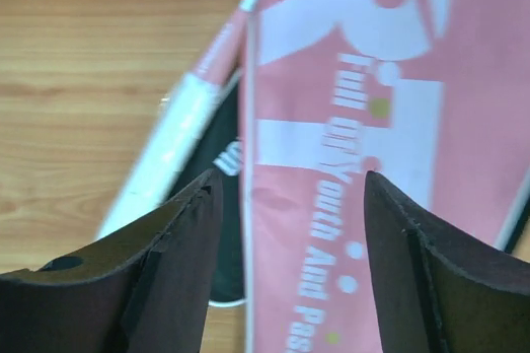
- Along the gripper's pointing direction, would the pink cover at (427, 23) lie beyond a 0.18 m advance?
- No.
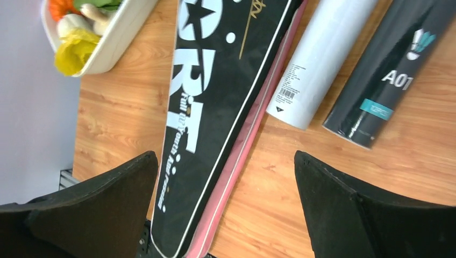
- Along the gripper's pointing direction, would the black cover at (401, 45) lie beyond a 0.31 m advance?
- No.
